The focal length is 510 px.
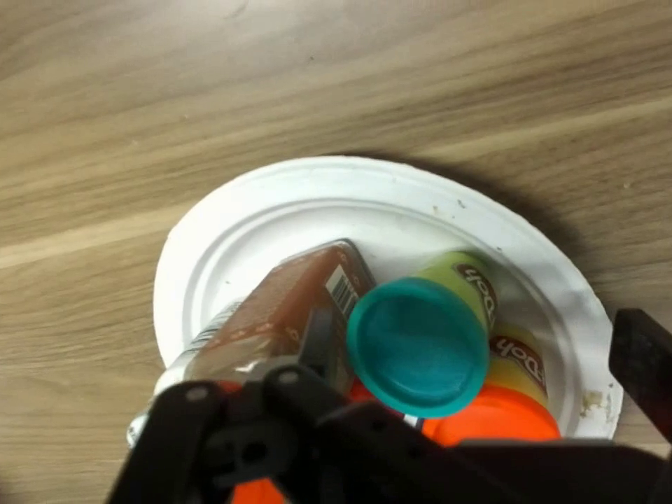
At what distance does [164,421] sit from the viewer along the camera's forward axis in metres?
0.102

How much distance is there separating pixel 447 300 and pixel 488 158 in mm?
66

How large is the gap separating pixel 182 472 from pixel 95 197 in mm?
208

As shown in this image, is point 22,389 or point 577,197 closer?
point 577,197

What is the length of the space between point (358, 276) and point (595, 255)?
96 mm

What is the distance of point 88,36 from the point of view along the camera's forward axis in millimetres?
224

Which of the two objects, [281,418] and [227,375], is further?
[227,375]

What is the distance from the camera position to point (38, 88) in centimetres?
24.5

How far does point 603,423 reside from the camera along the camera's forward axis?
207 mm

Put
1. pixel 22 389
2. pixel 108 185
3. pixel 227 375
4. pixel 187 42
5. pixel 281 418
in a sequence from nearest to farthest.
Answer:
pixel 281 418
pixel 227 375
pixel 187 42
pixel 108 185
pixel 22 389

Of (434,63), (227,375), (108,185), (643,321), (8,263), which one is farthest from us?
(8,263)

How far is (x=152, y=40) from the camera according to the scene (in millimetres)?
215

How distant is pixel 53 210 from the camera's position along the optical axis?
278 millimetres

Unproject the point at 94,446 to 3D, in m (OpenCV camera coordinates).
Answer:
(-0.167, 0.136, 0.373)

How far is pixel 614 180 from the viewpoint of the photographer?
180mm

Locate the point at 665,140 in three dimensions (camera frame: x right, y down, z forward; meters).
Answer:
(0.114, -0.039, 0.169)

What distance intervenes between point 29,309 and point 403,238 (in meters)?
0.239

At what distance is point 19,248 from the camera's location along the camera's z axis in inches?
11.78

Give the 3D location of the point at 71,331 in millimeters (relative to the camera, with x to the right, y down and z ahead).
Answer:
(-157, 47, 320)

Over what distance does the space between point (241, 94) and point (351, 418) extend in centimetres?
15.8

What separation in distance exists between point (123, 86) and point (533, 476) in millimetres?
220

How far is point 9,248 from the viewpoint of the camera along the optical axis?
0.302m

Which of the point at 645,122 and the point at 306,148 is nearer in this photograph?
the point at 645,122
